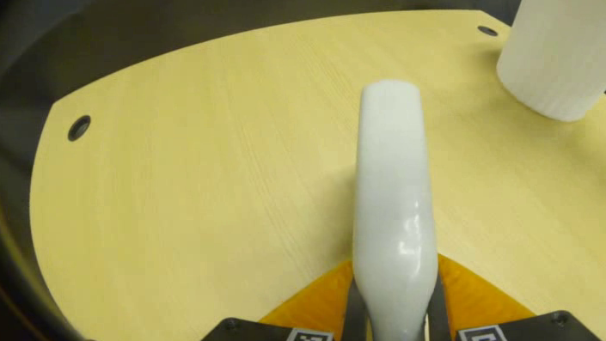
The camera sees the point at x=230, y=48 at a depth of 18.1 inches.
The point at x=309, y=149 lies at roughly 12.3 inches from the camera.
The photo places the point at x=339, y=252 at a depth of 9.5 inches.
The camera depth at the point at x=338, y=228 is 10.0 inches.
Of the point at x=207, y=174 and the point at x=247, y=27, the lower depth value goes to the point at x=207, y=174.
